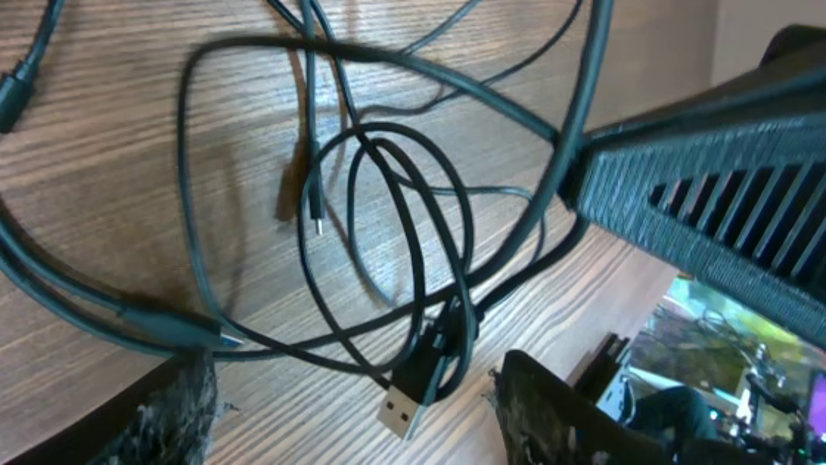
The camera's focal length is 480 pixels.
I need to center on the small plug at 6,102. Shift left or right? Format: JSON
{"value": "left"}
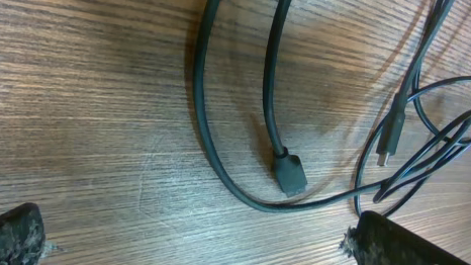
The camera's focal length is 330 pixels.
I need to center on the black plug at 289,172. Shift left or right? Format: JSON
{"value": "right"}
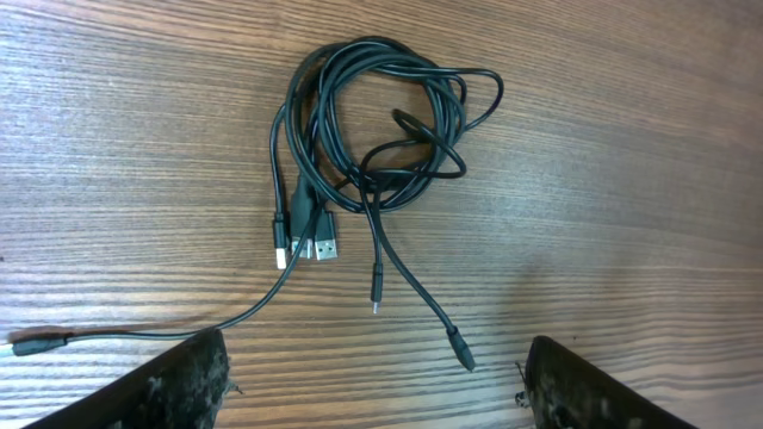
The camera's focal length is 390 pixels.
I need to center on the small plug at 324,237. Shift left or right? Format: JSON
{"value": "left"}
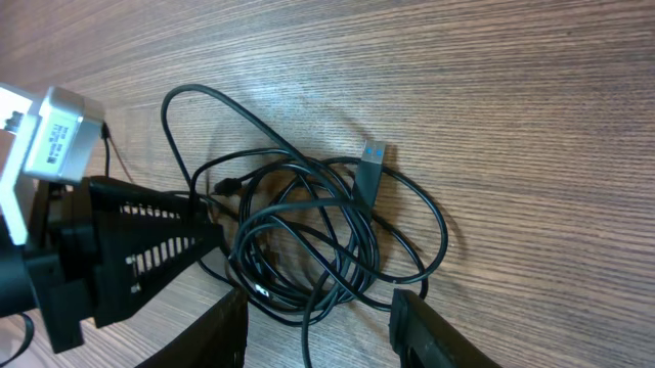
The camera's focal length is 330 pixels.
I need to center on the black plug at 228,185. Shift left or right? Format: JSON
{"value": "left"}
